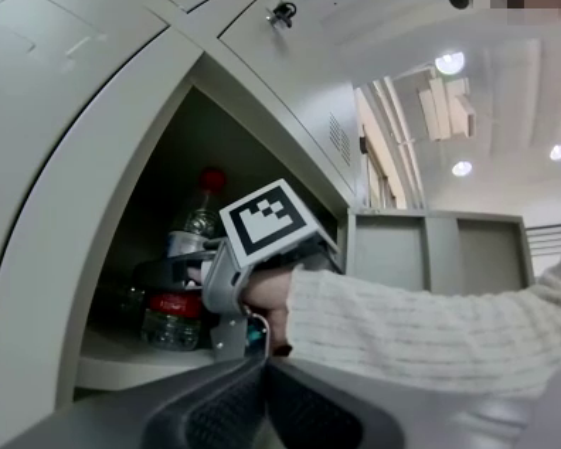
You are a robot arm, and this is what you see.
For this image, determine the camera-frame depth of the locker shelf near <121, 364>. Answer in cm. From the lens, the locker shelf near <121, 364> is about 9.6 cm away.
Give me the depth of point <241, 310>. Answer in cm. Point <241, 310> appears at a camera distance of 14.5 cm.
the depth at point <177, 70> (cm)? Point <177, 70> appears at a camera distance of 10.9 cm.
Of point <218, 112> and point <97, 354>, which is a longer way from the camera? Of the two, point <218, 112> and point <97, 354>, the farther is point <218, 112>.
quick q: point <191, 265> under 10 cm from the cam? no
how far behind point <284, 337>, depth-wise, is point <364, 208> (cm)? Point <364, 208> is farther from the camera than point <284, 337> by 14.0 cm.
